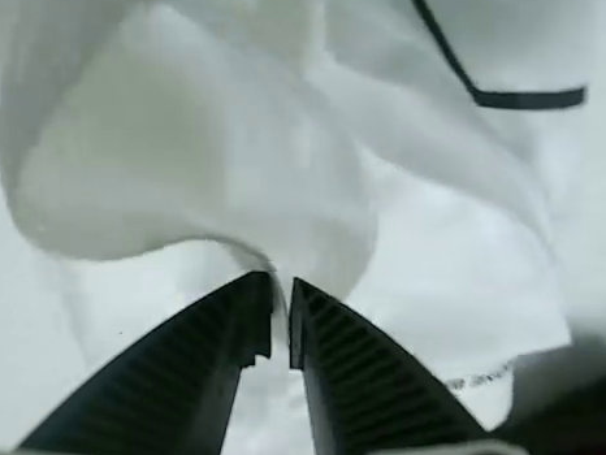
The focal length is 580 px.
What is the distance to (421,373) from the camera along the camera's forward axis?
10.1 cm

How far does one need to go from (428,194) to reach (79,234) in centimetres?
9.0

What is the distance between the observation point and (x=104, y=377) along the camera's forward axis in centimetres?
9.7

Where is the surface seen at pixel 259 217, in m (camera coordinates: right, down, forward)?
(-0.011, -0.002, 0.149)

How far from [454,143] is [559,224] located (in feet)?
0.157

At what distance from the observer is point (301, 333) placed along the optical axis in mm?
120

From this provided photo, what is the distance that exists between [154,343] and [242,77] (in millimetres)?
65

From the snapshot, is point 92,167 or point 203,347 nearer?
point 203,347

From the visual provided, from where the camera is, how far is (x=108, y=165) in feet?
0.477

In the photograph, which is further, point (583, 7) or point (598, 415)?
point (598, 415)

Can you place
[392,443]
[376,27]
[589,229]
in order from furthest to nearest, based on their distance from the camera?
[589,229] > [376,27] > [392,443]

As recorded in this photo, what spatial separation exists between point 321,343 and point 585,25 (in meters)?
0.101

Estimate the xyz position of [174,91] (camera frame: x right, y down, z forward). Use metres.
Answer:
(-0.030, -0.032, 0.139)

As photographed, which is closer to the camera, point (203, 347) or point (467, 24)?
point (203, 347)

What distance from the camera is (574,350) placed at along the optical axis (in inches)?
7.32

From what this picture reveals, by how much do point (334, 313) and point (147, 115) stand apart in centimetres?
6.6

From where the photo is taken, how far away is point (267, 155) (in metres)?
0.144

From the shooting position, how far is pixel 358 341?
0.362ft

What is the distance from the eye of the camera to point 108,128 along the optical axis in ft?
0.466

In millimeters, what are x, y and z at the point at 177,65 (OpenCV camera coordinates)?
(-29, -38, 136)

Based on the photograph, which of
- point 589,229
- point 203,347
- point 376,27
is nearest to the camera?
point 203,347

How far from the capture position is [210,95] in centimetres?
13.9

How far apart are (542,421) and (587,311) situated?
0.040 meters
